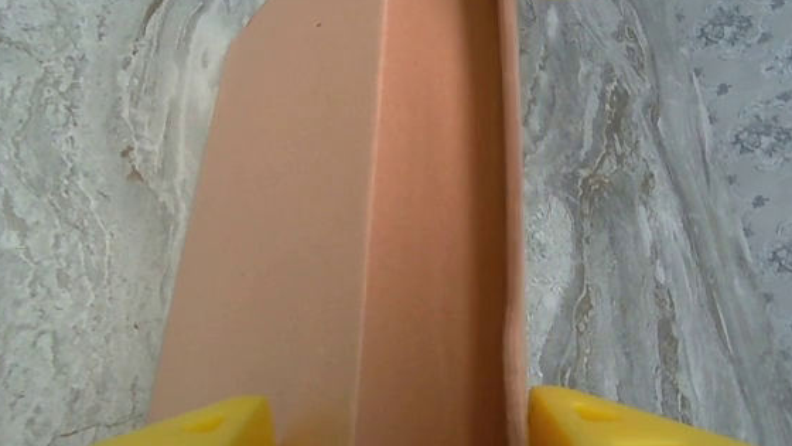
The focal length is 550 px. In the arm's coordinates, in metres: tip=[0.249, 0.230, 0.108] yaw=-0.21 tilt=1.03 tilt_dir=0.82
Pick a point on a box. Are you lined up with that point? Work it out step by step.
Box: at (350, 279)
Spot straight below the gripper: (397, 418)
Offset right in the image: about -0.010 m
Offset up in the image: about 0.022 m
Image right, in the arm's axes = (cos(yaw), sin(yaw)) = (cos(-0.21), sin(-0.21)) = (0.978, -0.208)
Image up, in the arm's axes = (-sin(yaw), cos(yaw)) = (0.208, 0.978)
Move = offset right * image right + offset up * image up = -0.010 * (0.978, -0.208) + 0.022 * (0.208, 0.978) = (-0.005, 0.024) m
Goal = tip + move = (0.249, 0.230) + (-0.005, 0.024) = (0.244, 0.254) m
Distance to move = sqrt((-0.005)^2 + 0.024^2) = 0.025 m
Lined up (within 0.02 m)? 0.025 >= 0.02, so no
